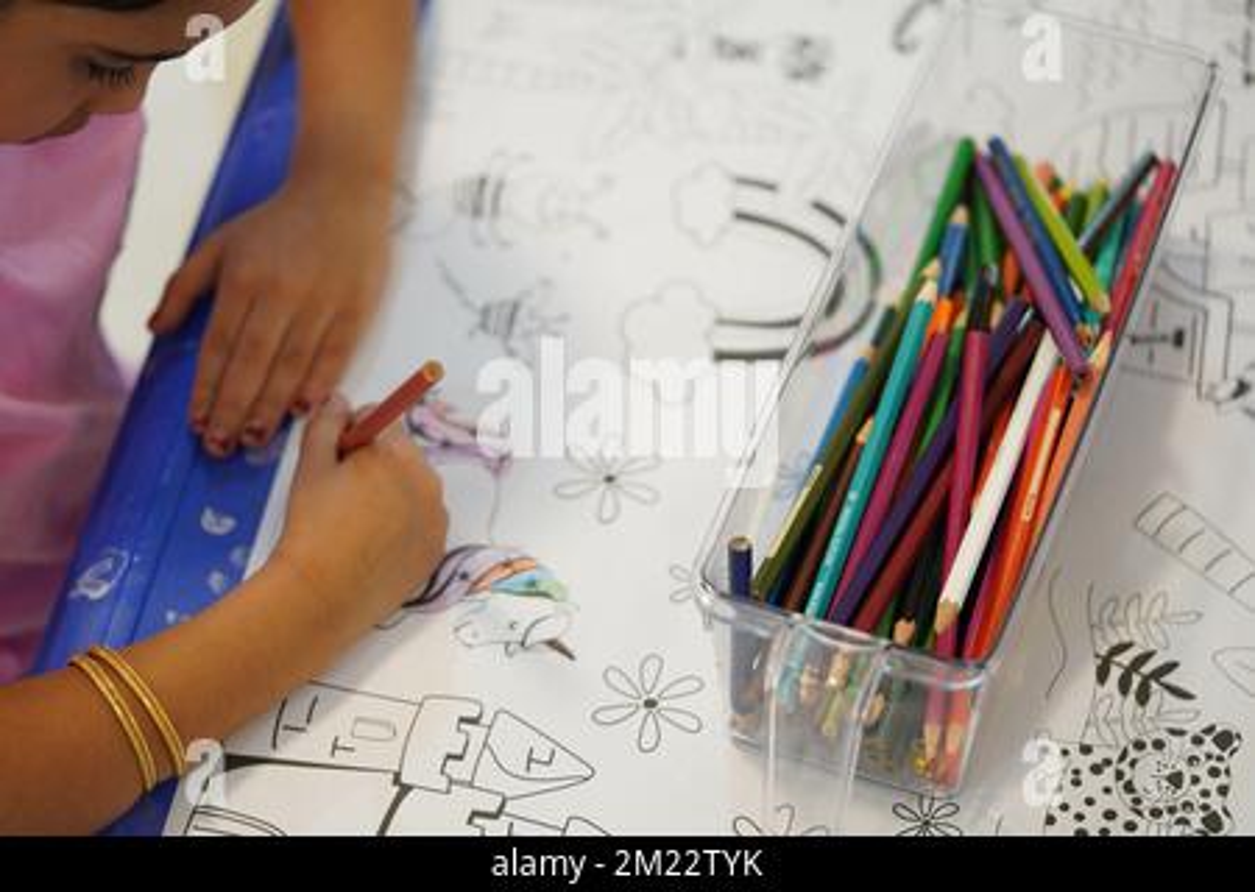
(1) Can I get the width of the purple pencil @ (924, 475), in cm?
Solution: Roughly 0.6 cm.
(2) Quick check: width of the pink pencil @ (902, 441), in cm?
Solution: Somewhere near 0.7 cm.
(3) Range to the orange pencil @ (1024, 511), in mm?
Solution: I'd say 847 mm.
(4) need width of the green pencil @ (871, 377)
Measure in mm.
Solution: Around 6 mm, I'd say.
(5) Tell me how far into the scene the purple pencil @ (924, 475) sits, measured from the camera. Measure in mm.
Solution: About 859 mm from the camera.
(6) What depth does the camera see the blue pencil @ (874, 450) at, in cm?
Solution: About 87.0 cm from the camera.
